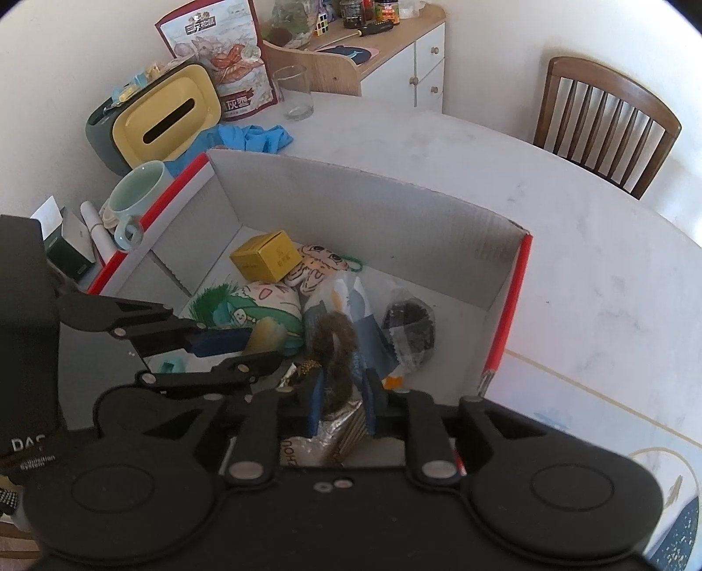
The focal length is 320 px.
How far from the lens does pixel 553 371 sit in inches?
9.25

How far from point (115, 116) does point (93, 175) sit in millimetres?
218

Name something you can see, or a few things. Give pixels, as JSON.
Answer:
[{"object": "furry ring", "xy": [336, 347]}]

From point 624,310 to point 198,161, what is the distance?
44.4 centimetres

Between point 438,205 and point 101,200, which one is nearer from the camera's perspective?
point 438,205

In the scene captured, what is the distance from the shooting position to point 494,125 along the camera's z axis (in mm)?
934

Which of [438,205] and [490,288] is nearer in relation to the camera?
[438,205]

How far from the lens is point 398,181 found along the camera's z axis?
20.3 centimetres

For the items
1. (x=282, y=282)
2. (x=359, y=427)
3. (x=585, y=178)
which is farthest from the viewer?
(x=585, y=178)

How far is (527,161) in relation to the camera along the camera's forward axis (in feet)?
1.157

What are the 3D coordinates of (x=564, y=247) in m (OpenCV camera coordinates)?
(0.234, -0.055, 0.288)

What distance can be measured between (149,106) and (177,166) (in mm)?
102

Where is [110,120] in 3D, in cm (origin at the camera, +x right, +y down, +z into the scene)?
(-30.5, -23.5, 29.8)

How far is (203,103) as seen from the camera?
0.411 metres

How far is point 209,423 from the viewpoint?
73 mm

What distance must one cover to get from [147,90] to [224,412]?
17.58 inches

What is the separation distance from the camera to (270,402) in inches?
3.41

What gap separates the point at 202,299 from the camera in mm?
306
